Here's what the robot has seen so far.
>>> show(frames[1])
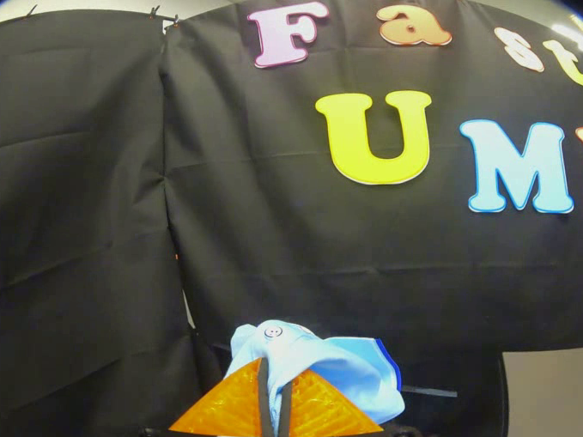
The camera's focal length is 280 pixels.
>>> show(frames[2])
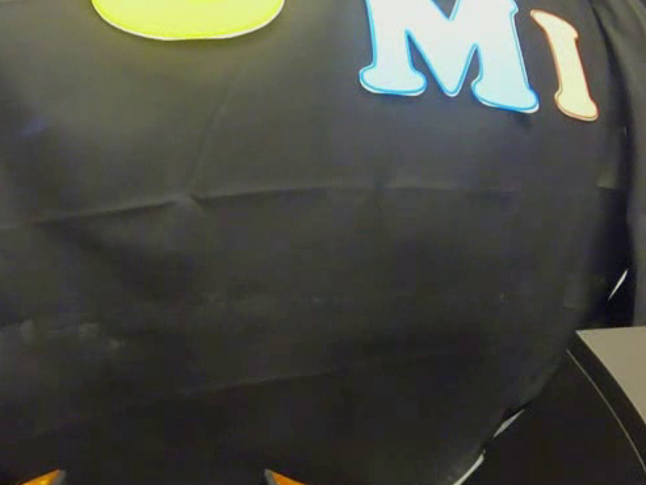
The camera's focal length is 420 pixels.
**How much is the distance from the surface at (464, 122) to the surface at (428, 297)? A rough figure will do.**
0.37 meters

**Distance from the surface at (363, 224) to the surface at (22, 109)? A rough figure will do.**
It's about 0.54 meters.

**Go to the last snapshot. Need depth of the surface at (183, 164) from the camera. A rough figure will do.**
The surface at (183, 164) sits about 0.57 meters away.

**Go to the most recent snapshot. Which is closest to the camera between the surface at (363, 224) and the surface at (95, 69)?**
The nearer one is the surface at (95, 69).

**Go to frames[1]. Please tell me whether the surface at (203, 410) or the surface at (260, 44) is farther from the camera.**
I'd go with the surface at (260, 44).

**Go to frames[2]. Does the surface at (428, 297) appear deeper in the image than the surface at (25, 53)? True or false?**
true

